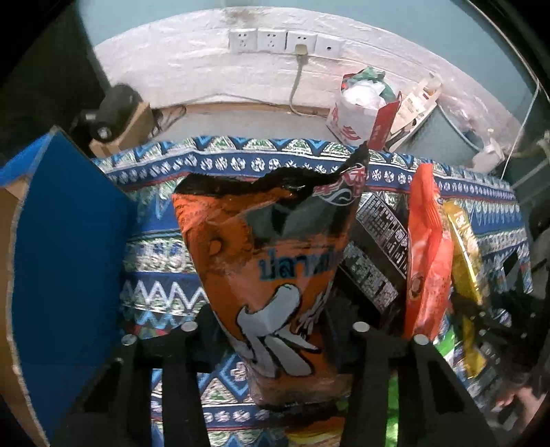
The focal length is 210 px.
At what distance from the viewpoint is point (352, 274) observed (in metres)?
0.138

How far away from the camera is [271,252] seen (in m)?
0.067

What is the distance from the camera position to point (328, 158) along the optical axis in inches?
7.02

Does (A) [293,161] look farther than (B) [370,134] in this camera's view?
No

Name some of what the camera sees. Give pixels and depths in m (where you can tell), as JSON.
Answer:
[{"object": "patterned cloth", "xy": [165, 296], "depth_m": 0.133}, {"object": "blue box", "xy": [69, 241]}, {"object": "orange bag", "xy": [272, 261], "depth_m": 0.067}]

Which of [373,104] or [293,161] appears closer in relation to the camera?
[293,161]

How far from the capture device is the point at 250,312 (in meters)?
0.070

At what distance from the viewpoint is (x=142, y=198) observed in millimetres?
162

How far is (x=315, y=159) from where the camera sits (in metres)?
0.177

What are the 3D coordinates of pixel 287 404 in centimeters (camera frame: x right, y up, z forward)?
(0.7, -9.2, 8.4)

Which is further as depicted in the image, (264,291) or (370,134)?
(370,134)

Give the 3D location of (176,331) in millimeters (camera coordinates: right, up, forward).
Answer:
(-40, -41, 72)

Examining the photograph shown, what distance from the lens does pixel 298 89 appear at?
0.608m

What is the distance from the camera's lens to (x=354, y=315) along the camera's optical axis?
8.5 centimetres

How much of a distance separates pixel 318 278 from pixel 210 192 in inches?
1.97

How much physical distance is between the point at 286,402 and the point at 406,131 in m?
0.783

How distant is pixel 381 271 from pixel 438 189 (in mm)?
81

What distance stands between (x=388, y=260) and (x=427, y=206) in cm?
5.1
